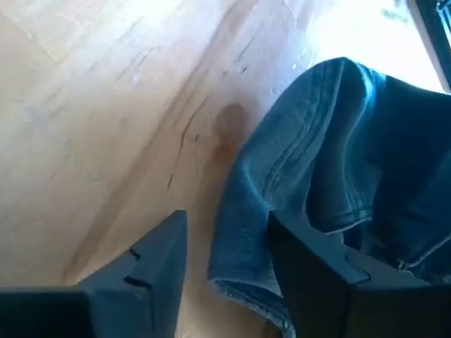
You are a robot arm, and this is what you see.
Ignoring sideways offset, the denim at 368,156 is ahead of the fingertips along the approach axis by 0.033 metres.
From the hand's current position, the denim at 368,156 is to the right.
